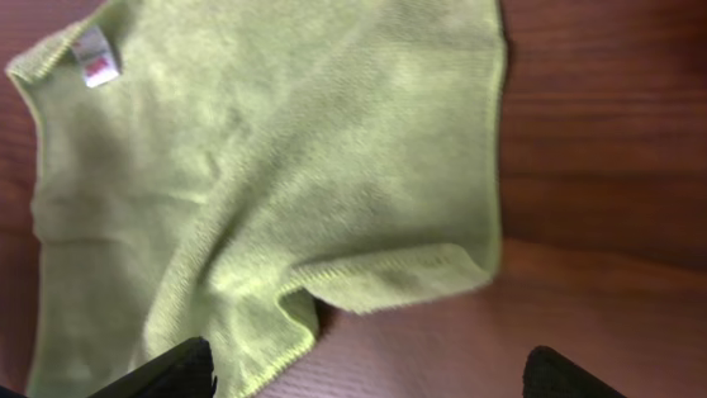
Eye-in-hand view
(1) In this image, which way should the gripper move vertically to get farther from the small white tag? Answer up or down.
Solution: down
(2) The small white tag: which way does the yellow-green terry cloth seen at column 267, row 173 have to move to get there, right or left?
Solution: left
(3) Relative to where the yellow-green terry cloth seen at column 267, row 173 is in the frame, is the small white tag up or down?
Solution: up
